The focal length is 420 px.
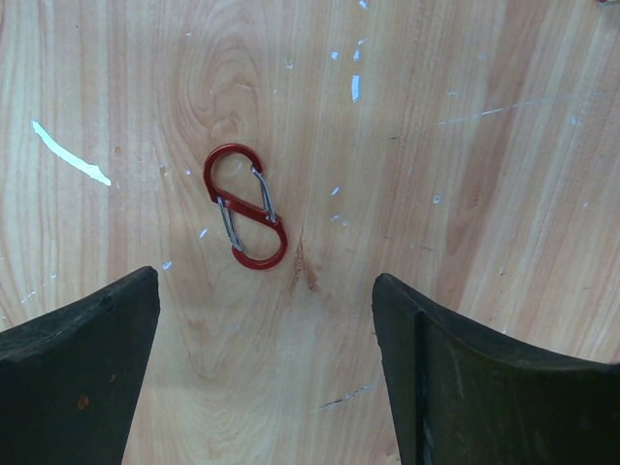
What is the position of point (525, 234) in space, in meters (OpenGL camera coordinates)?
(0.088, -0.001, -0.177)

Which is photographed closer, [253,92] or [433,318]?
[433,318]

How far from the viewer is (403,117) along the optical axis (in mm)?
154

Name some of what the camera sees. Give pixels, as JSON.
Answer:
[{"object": "keyring", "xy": [245, 206]}]

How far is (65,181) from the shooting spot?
0.15 meters

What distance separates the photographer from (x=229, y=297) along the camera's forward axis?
17.5cm

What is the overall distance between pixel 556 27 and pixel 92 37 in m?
0.16

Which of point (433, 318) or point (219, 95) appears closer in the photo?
point (433, 318)

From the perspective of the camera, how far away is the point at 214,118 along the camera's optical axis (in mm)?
148

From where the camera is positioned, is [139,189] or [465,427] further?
[139,189]

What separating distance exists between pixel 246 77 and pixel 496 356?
11.6 centimetres

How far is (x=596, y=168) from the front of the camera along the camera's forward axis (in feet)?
0.55

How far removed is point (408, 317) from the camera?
105 mm

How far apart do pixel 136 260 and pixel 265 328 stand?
0.06 metres

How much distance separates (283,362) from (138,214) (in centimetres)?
9.2

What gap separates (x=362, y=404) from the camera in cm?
20.3

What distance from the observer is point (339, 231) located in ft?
0.55

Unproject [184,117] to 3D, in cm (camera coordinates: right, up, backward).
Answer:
(-4.5, 4.1, -14.7)
